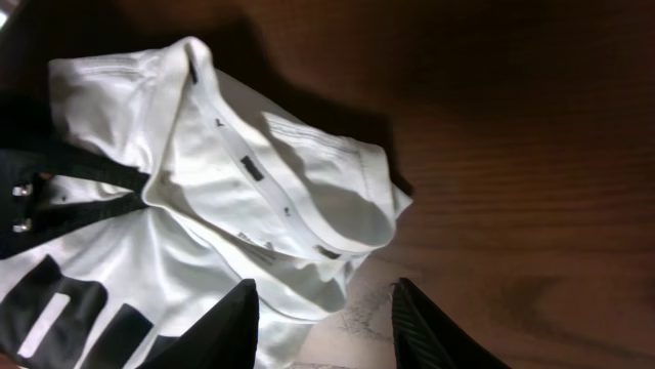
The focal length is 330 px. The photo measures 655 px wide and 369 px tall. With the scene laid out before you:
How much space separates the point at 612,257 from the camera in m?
0.190

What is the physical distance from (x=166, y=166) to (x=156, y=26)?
0.089 meters

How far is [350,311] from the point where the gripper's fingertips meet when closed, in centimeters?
12.8

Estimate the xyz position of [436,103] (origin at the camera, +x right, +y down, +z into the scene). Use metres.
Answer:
(0.064, -0.045, 0.188)

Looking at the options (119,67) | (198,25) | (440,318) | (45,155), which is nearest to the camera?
(440,318)

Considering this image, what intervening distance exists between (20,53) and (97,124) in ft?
0.309

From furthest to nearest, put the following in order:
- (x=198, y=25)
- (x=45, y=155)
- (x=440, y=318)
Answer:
1. (x=198, y=25)
2. (x=45, y=155)
3. (x=440, y=318)

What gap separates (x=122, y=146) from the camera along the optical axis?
17.7cm

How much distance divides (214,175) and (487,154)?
0.153 meters

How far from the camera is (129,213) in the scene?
0.630 ft

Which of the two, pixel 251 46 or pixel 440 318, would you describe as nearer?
pixel 440 318

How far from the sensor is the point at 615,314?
195 mm

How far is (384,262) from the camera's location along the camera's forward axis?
0.205 meters

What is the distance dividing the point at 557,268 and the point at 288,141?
0.174m

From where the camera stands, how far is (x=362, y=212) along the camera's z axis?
0.176 metres

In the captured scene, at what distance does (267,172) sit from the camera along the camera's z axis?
0.555 feet

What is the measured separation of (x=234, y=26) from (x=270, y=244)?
0.418 ft

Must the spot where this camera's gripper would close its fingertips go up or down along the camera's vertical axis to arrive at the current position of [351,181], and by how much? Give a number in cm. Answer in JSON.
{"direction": "up", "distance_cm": 3.5}

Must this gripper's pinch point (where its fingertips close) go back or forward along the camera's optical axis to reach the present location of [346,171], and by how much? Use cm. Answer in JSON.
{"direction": "forward", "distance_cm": 8.5}

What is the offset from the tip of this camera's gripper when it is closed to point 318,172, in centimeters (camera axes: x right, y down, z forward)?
(-0.3, -4.0, 8.4)

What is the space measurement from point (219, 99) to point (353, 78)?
76 millimetres

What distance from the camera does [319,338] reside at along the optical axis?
21.8 cm

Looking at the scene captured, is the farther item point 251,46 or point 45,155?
point 251,46

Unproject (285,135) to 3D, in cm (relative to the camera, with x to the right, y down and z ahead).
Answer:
(-2.1, -2.5, 17.6)

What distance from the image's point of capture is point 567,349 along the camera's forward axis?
7.91 inches

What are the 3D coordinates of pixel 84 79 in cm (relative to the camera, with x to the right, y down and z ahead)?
(-12.9, -5.6, 17.7)
